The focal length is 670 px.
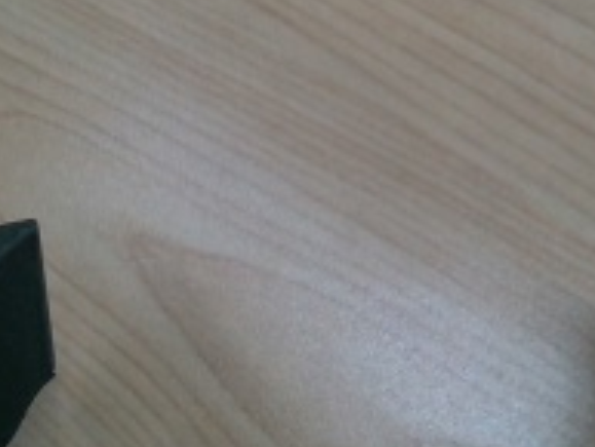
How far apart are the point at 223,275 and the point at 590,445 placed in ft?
0.203

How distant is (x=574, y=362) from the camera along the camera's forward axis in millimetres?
104

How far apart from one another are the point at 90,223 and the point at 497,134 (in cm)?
7.6

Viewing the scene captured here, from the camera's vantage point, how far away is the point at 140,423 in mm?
102

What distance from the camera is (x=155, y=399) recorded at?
0.104 m

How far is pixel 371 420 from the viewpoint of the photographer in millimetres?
101

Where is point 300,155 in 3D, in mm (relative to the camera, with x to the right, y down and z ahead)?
(1, -13, 124)

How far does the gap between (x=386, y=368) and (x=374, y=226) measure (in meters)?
0.025

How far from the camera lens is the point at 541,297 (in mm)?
110

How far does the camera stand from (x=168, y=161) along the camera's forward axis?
0.124 metres

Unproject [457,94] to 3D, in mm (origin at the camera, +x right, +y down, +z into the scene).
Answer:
(31, -25, 129)

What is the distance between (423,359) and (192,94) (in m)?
0.067

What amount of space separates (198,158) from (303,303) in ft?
0.113

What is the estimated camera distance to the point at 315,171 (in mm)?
122

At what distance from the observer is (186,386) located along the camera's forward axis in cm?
10.4

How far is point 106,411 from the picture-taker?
10.3cm

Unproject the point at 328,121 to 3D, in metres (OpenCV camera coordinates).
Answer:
(0.006, -0.019, 0.127)

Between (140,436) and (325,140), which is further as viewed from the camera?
(325,140)

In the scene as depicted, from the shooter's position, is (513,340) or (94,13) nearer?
(513,340)

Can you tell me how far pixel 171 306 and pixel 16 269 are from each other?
0.110 feet

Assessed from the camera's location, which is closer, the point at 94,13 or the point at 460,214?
the point at 460,214
